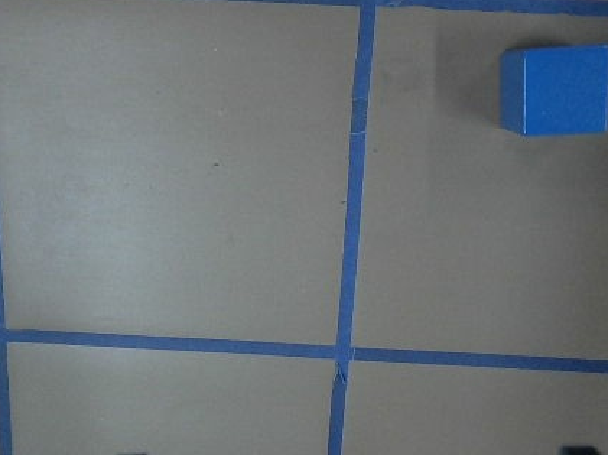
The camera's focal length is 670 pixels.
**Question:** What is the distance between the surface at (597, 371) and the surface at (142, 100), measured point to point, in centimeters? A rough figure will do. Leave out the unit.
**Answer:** 36

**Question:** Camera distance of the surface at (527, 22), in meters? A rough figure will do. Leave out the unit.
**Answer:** 0.42

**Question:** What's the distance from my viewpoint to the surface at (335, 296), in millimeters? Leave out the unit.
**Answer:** 464

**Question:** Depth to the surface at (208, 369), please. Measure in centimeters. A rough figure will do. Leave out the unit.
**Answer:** 48

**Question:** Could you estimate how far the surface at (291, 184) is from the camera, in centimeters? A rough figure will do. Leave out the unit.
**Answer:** 45

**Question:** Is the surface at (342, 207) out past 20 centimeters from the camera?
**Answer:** Yes

